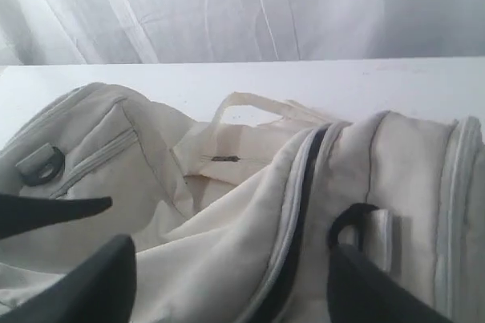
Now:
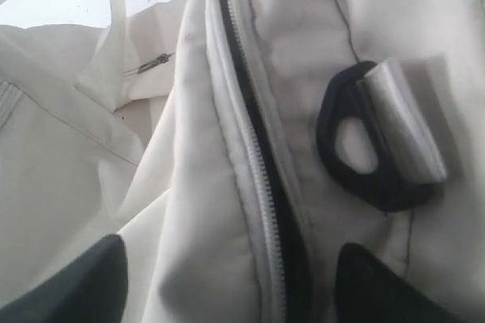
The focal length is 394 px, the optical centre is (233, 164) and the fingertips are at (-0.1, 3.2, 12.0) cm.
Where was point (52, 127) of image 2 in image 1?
[142, 167]
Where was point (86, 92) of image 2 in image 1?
[174, 157]
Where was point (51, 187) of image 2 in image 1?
[123, 204]
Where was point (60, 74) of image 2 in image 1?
[162, 138]
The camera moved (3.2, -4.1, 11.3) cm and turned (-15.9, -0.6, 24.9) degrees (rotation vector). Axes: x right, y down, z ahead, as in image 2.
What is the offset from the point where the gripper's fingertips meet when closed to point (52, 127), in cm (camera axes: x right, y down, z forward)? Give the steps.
Match in image 1: (142, 167)
Lens distortion: small
With the camera's turn undone = (142, 167) rotated by (15.9, 0.6, -24.9) degrees = (130, 98)
Shift in x = 130 - 52 = 78 px
Pixels from centre = 130 - 233 = -103 px
Depth = (focal length · move right - pixels from centre · move ahead) / shift = (394 · 3.2 - (-103) · 11.3) / 78 = (1260.8 - (-1163.9)) / 78 = 2424.7 / 78 = 31.1 cm
Right of the camera = (x - centre x) · depth / focal length = (52 - 233) · 31.1 / 394 = -14.3 cm
Down from the camera = (y - centre y) · depth / focal length = (127 - 164) · 31.1 / 394 = -2.9 cm
From the fingertips = (right, down, depth) - fingertips = (-14.3, -2.9, 31.1) - (-0.1, 3.2, 12.0) = (-14.2, -6.1, 19.1) cm
Would closing now pinch that exact spot? no
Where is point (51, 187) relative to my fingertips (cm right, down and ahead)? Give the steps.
Match in image 1: (123, 204)
Lens distortion: small
With the camera's turn undone = (123, 204) rotated by (15.9, 0.6, -24.9) degrees = (131, 139)
Shift in x = 131 - 51 = 80 px
Pixels from centre = 131 - 233 = -102 px
Depth = (focal length · move right - pixels from centre · move ahead) / shift = (394 · 3.2 - (-102) · 11.3) / 80 = (1260.8 - (-1152.6)) / 80 = 2413.4 / 80 = 30.2 cm
Right of the camera ≈ -13.7 cm
Down from the camera ≈ 1.7 cm
From the fingertips = (right, down, depth) - fingertips = (-13.7, 1.7, 30.2) - (-0.1, 3.2, 12.0) = (-13.6, -1.5, 18.2) cm
Would closing now pinch that exact spot? no
